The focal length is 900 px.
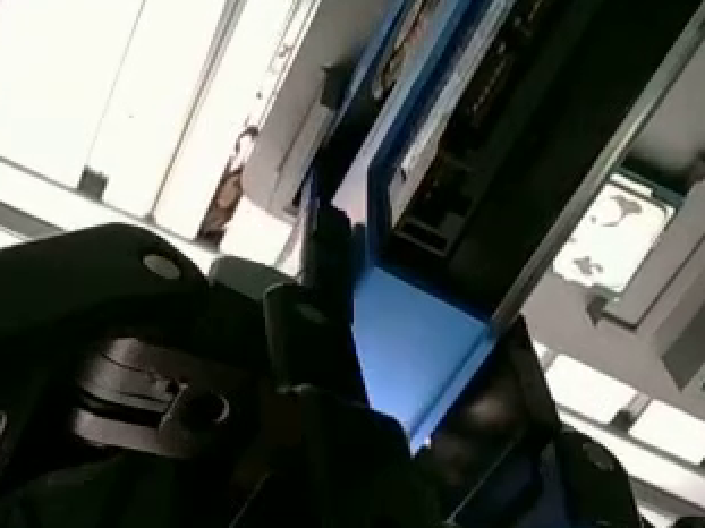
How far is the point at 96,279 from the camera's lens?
3.98 inches

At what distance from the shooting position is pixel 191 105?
0.910 ft

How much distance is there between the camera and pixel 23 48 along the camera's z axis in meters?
0.271

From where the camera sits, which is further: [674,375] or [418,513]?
[674,375]

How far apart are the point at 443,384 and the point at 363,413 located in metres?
0.036

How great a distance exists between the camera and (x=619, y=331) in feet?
0.939

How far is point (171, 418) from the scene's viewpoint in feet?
0.348

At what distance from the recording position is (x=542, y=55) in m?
0.115

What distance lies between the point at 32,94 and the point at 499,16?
19.8cm

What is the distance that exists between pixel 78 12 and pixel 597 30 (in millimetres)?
194

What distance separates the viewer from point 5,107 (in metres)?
0.278

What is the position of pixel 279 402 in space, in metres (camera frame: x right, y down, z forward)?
(-0.008, 0.016, 0.099)

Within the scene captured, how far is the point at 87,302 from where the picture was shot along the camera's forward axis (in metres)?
0.096

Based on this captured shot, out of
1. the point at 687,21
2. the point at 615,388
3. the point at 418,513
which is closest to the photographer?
the point at 418,513

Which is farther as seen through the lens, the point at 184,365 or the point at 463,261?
the point at 463,261

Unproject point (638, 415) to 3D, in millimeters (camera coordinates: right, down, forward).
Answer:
(103, 55, 320)

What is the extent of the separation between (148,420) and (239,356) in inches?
0.53

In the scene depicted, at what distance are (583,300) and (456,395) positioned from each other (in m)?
0.170

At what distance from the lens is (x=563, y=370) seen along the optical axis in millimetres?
311

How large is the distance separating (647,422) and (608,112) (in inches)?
9.04

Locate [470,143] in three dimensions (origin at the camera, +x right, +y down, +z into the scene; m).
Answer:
(0.015, -0.015, 0.120)

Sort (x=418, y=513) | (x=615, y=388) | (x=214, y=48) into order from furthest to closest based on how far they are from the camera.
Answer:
(x=615, y=388), (x=214, y=48), (x=418, y=513)

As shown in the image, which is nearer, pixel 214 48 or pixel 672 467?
pixel 214 48
